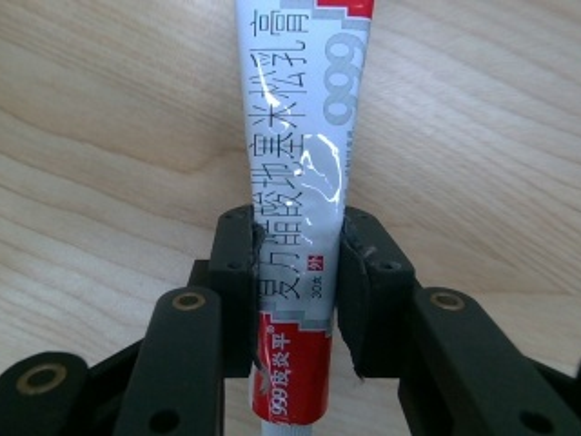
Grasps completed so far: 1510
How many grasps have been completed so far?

So far, 1510 grasps have been completed.

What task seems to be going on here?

The gripper seems to be grasping a tube of ointment.

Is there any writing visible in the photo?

Yes, there is writing visible.

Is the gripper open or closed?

Closed around the tube

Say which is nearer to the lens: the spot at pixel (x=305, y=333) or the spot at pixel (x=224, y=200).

The spot at pixel (x=305, y=333).

